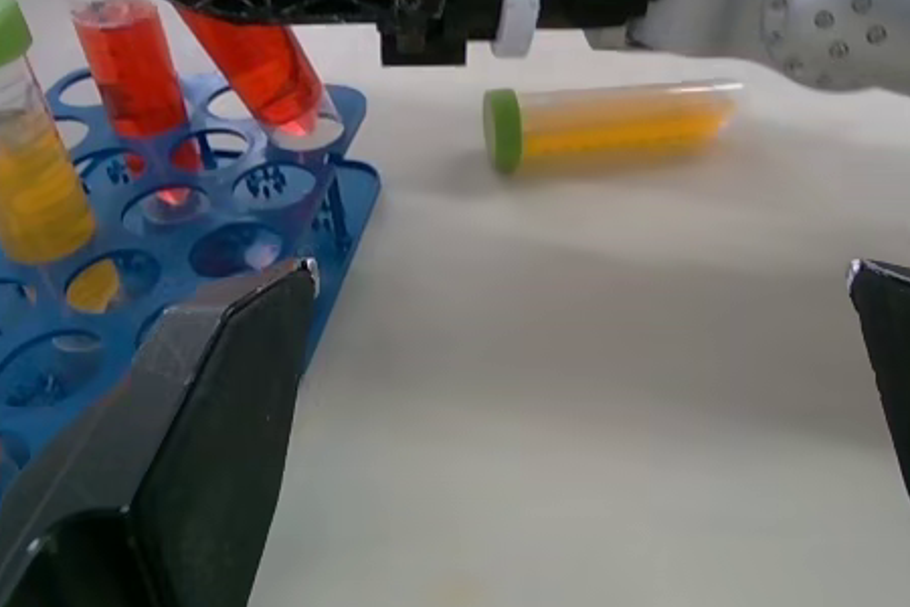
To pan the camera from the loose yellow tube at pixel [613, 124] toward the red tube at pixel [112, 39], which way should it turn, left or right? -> left
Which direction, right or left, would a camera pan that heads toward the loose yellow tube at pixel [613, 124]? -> right
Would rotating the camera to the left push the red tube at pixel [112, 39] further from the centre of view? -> no
